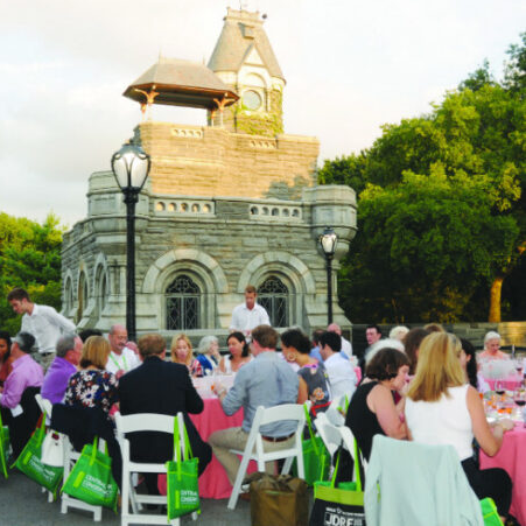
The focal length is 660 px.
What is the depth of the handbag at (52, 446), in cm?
626.6
